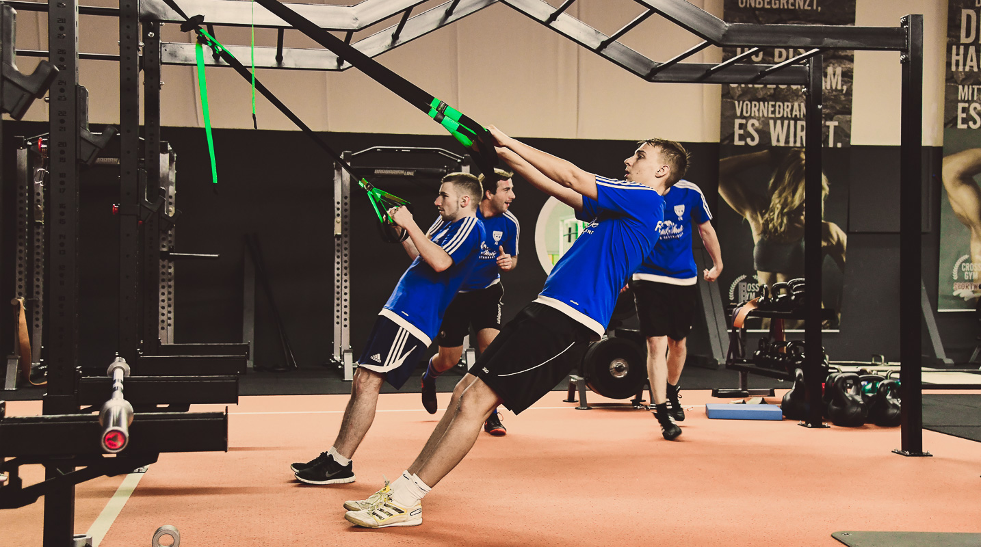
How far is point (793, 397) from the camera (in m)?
4.67
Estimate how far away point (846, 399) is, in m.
4.41
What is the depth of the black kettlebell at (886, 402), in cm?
448.0
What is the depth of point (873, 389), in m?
4.59
